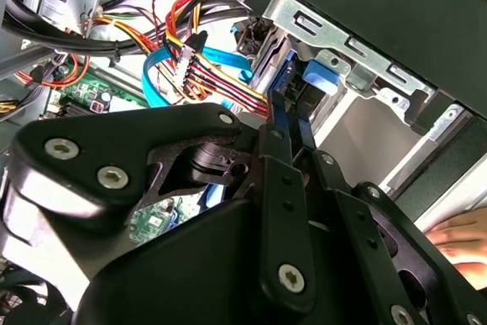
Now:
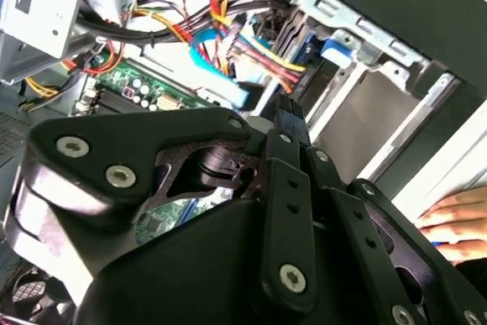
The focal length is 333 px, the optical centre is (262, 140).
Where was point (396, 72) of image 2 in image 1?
[395, 100]
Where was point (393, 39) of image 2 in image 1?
[390, 63]
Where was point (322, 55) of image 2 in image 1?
[305, 78]
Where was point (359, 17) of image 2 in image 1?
[348, 36]
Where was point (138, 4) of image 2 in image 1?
[104, 10]
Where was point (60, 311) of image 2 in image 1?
out of view
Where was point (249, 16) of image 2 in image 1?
[228, 25]
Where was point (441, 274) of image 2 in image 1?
on the gripper
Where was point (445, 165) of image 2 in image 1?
hidden
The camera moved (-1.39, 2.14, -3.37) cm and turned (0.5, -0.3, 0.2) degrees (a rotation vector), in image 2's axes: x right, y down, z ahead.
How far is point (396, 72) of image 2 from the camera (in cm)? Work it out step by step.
Same point in image 1: (395, 100)
Lens distortion: small
Without the rotation = (395, 100) rotated by (-0.5, 0.3, -0.2) degrees = (397, 102)
Disparity in y = 102 - 72 = 30 px
Pixels from centre = 102 - 140 = -38 px
Depth = (focal length * move down - pixels from centre * move ahead) / disparity = (333 * 2.14 - (-38) * (-3.37)) / 30 = (712.62 - 128.06) / 30 = 584.56 / 30 = 19.5 cm
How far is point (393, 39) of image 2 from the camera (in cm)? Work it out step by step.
Same point in image 1: (390, 63)
Lens distortion: small
Without the rotation = (390, 63) rotated by (-0.5, 0.3, -0.2) degrees = (391, 65)
Disparity in y = 65 - 39 = 26 px
Pixels from centre = 65 - 140 = -75 px
Depth = (focal length * move down - pixels from centre * move ahead) / disparity = (333 * 2.14 - (-75) * (-3.37)) / 26 = (712.62 - 252.75) / 26 = 459.87 / 26 = 17.7 cm
